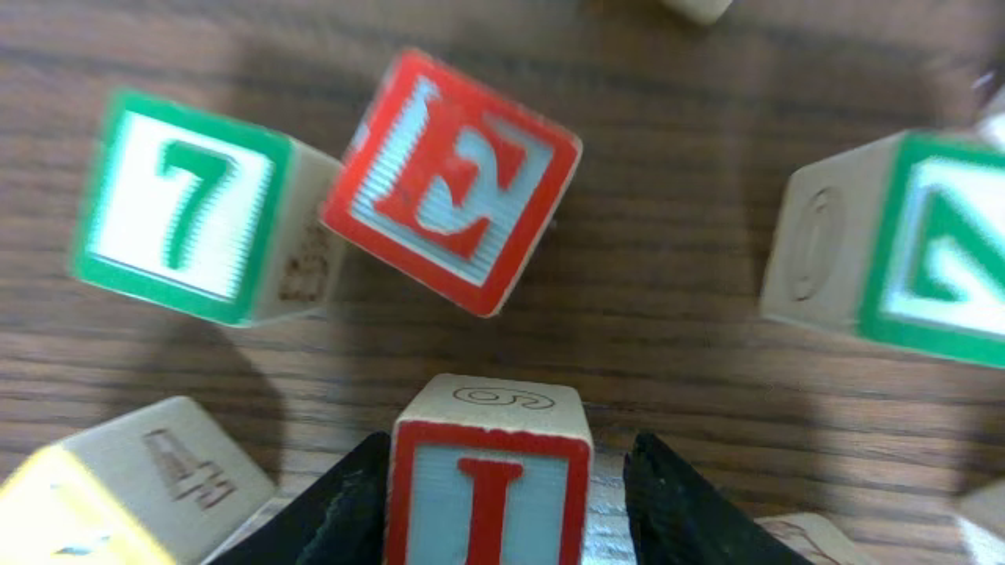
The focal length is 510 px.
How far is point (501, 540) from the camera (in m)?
0.074
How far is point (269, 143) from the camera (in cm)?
7.4
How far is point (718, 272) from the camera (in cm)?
10.1
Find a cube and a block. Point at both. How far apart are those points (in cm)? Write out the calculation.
Cube: at (448, 190), depth ~ 7.3 cm
Block: at (493, 444), depth ~ 7.4 cm
Difference across the image ~ 3.7 cm
Depth difference = 7.4 - 7.3 = 0.1 cm
Straight-line distance = sqrt(difference across the image**2 + depth difference**2) = sqrt(3.7**2 + 0.1**2) = 3.7 cm
